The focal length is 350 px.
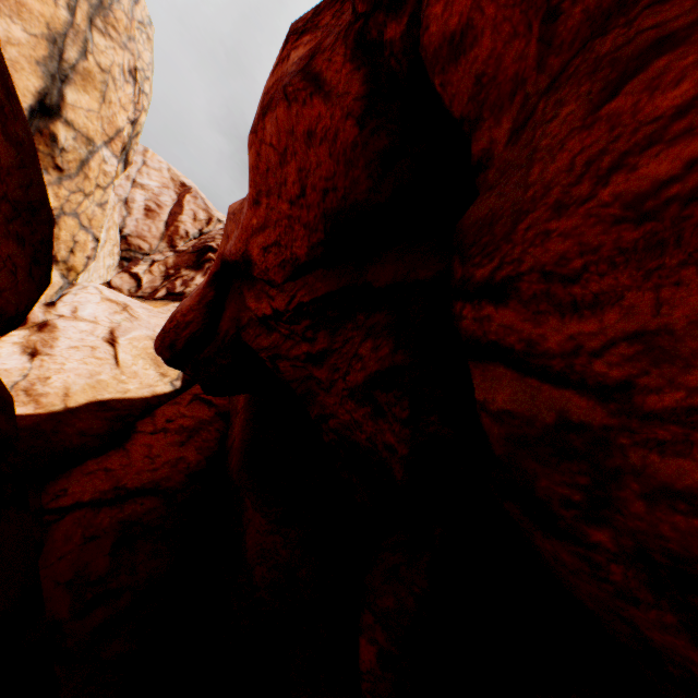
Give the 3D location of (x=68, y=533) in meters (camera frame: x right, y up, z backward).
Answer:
(-9.43, -6.21, -11.72)

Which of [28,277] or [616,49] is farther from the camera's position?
[28,277]

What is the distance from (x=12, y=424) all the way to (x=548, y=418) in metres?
7.11

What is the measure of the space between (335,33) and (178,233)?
32.8 m

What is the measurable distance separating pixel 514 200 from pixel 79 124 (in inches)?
791

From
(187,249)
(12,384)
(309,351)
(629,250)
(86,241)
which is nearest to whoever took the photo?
(629,250)

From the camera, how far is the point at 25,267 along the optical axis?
2.77 meters

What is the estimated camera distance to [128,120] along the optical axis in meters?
18.7

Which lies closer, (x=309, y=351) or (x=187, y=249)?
(x=309, y=351)

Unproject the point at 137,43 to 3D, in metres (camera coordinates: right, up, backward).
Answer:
(-11.76, 17.05, -19.45)

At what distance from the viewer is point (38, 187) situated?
2.71 m

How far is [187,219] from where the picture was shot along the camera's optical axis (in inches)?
1284

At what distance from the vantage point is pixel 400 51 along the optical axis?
11.0 ft

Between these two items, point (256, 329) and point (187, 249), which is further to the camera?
point (187, 249)

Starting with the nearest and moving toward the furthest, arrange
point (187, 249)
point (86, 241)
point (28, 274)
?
point (28, 274) → point (86, 241) → point (187, 249)

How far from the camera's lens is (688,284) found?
152 cm

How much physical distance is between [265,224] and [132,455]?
12.9 meters

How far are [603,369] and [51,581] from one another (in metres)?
15.2

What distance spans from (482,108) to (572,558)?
3.17m

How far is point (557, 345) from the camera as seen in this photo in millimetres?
1981

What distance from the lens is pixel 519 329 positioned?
2152mm

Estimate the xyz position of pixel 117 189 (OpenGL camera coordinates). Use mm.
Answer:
(-21914, 15108, -33000)

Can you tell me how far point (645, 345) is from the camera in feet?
5.35
